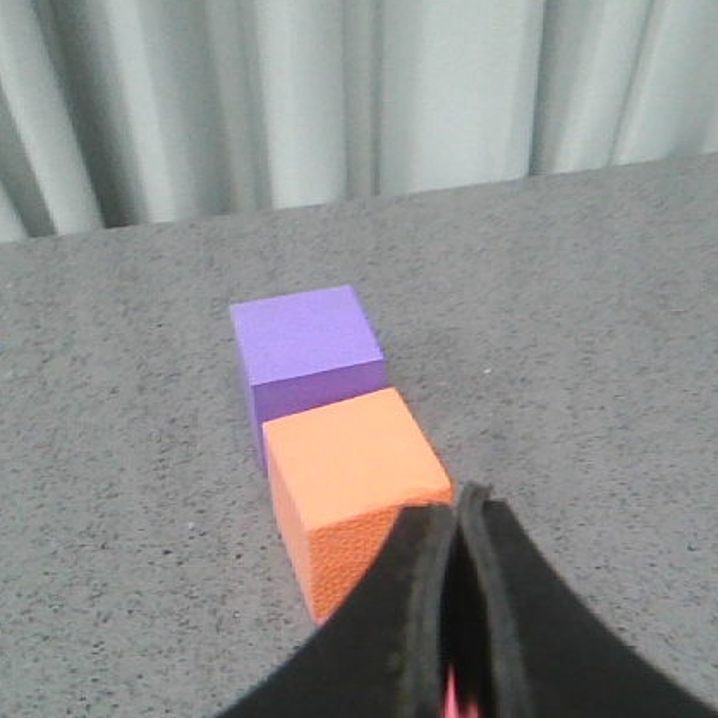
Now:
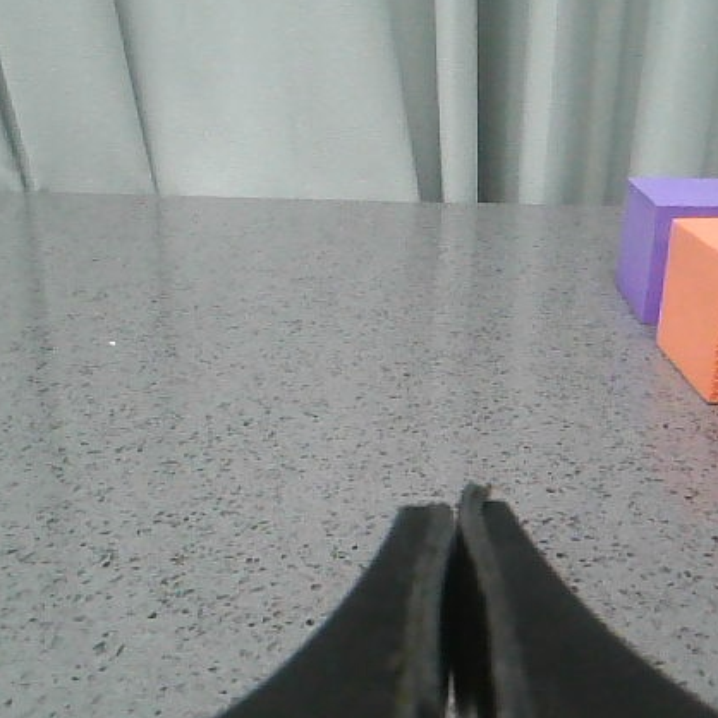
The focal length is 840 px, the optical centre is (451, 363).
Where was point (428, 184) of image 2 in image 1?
[31, 209]
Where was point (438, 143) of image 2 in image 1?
[31, 163]
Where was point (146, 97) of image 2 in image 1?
out of view
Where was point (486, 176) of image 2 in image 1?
[103, 185]
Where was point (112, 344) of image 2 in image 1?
out of view
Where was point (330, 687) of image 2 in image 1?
on the gripper
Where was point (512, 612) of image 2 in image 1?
on the gripper
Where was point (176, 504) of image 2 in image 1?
out of view
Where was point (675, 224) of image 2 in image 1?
[264, 430]
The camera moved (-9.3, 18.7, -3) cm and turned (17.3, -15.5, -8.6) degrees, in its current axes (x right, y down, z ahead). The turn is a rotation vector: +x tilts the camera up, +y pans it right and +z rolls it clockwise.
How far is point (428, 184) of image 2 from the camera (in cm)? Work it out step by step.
Match in image 1: (31, 209)
Lens distortion: small
Without the rotation = (31, 209) rotated by (-17.3, 15.5, 8.6) degrees = (298, 429)
Shift in y = 429 − 184 = 245 px
Pixels from centre = 429 − 363 = 66 px
Depth = (focal length × move down − pixels from centre × move ahead) ÷ shift = (840 × 18.7 − 66 × (-3)) ÷ 245 = (15708 − (-198)) ÷ 245 = 15906 ÷ 245 = 64.9 cm
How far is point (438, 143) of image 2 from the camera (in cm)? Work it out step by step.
Match in image 1: (31, 163)
Lens distortion: small
Without the rotation = (31, 163) rotated by (-17.3, 15.5, 8.6) degrees = (308, 389)
Shift in y = 389 − 143 = 246 px
Pixels from centre = 389 − 363 = 26 px
Depth = (focal length × move down − pixels from centre × move ahead) ÷ shift = (840 × 18.7 − 26 × (-3)) ÷ 246 = (15708 − (-78)) ÷ 246 = 15786 ÷ 246 = 64.2 cm
